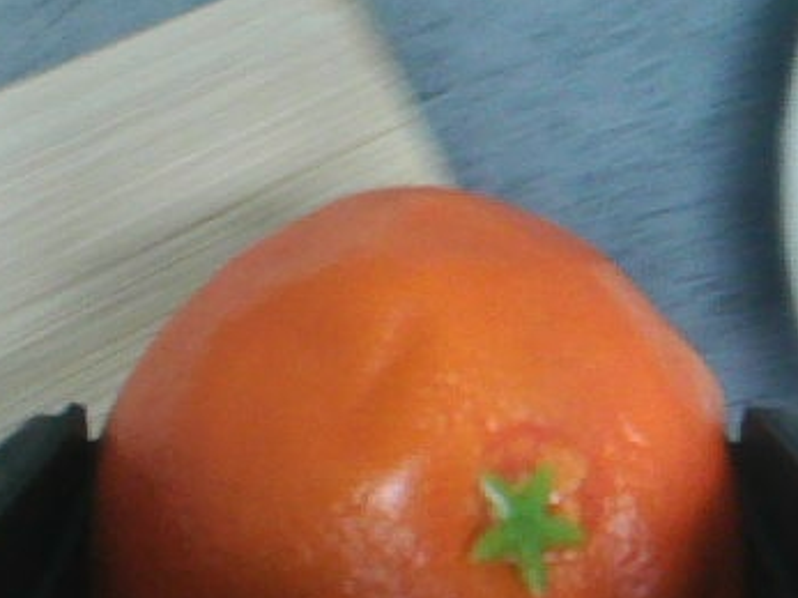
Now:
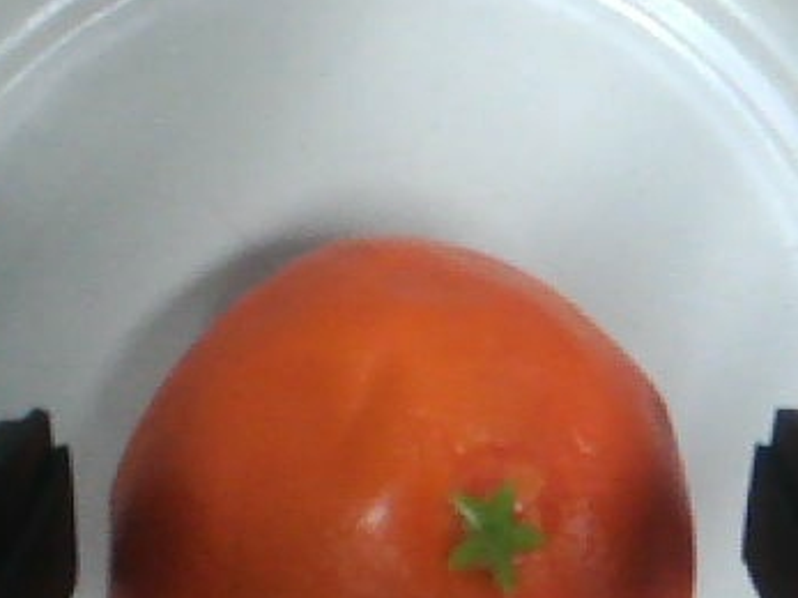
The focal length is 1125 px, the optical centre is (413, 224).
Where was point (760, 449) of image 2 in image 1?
on the gripper
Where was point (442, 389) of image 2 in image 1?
moved
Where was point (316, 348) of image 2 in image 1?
moved
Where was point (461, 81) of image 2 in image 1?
out of view
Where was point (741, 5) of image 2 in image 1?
out of view
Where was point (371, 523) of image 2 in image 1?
moved
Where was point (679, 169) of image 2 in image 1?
out of view
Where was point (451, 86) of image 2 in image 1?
out of view
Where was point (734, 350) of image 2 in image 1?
out of view
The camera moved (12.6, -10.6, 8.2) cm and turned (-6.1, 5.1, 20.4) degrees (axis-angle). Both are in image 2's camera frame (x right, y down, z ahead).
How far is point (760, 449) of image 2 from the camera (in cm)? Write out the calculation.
In image 1: it moves with the camera, so can't triangulate
Depth ≈ 11.0 cm
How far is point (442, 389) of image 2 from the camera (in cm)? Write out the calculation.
In image 1: it moved, so can't triangulate
Depth ≈ 11.5 cm
